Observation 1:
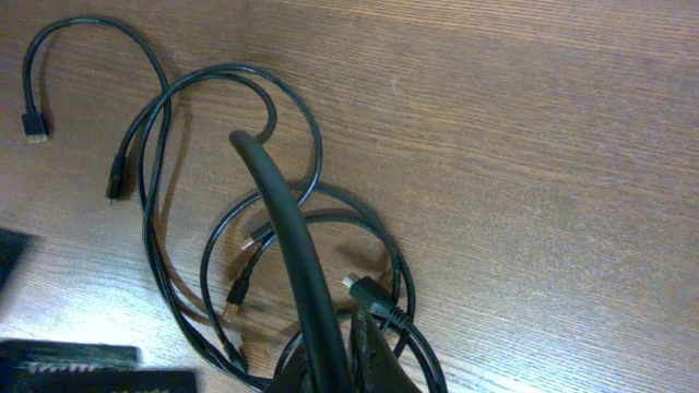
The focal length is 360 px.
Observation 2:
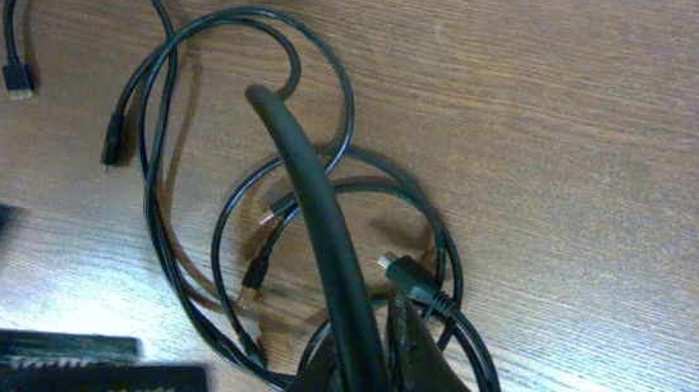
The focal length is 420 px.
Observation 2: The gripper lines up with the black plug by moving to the left.
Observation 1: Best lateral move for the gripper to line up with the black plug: left.
